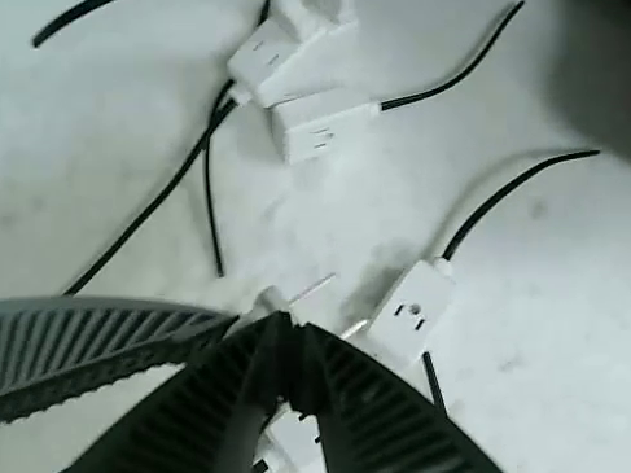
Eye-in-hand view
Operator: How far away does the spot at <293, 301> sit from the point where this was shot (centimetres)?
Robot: 30.1 centimetres
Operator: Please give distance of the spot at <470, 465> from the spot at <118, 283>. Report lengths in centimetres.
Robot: 24.6 centimetres
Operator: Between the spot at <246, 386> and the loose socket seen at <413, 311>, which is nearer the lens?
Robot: the spot at <246, 386>
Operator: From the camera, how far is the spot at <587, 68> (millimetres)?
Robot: 360 millimetres
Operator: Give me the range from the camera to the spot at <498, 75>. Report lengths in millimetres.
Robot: 352 millimetres
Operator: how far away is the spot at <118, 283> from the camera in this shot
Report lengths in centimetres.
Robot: 30.0 centimetres
